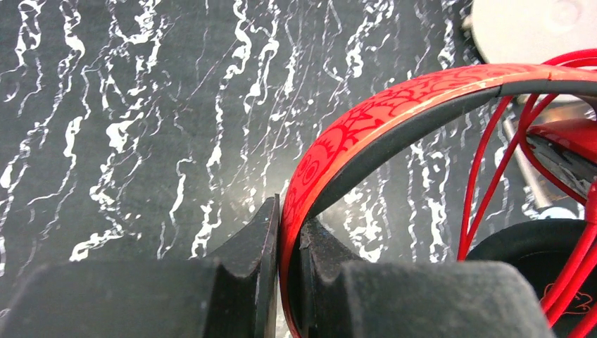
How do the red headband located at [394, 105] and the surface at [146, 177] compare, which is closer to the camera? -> The red headband located at [394, 105].
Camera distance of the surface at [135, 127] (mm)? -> 390 millimeters.
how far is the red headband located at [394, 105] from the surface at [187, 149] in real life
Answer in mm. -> 342 millimeters.
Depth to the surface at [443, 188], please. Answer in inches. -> 17.5 inches.
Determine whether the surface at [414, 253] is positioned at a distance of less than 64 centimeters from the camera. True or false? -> True.
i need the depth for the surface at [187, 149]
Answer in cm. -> 39.6 centimeters.
